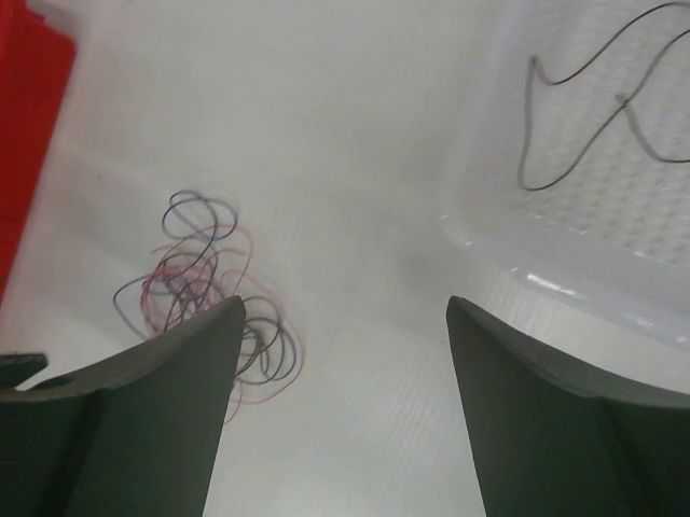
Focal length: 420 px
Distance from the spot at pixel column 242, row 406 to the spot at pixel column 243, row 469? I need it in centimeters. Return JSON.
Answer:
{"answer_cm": 6.2}
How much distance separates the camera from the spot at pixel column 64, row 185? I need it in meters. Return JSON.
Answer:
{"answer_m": 0.456}
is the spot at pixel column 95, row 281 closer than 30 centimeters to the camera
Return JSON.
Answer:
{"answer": false}
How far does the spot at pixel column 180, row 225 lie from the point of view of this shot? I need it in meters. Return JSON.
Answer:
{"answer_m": 0.423}
